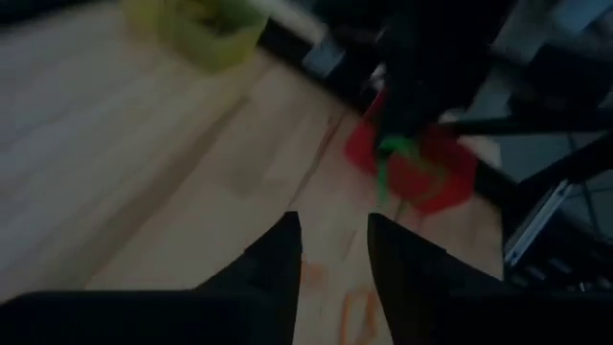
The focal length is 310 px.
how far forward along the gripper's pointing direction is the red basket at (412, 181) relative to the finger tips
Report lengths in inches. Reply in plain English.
Depth-wise, along the approach, the red basket at (412, 181) lies in front of the fingers by 12.5 inches.
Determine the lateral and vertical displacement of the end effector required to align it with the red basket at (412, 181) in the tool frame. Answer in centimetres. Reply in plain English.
In the gripper's own frame, pointing the fingers straight at the red basket at (412, 181) calls for a shift of 13.6 centimetres to the right and 10.4 centimetres down.
